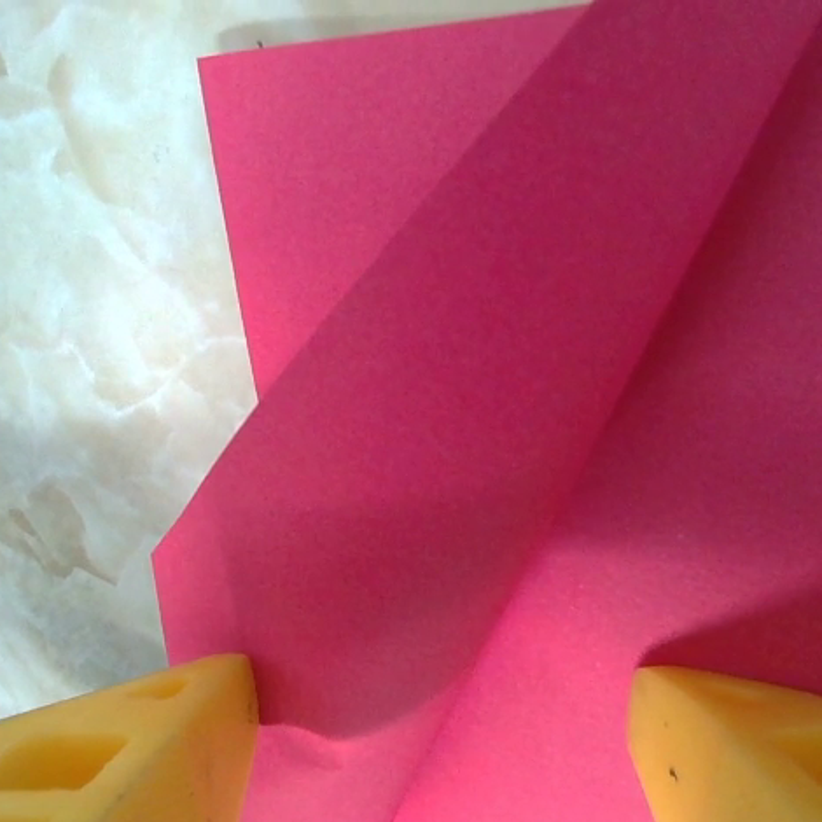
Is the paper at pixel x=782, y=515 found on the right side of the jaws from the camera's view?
yep
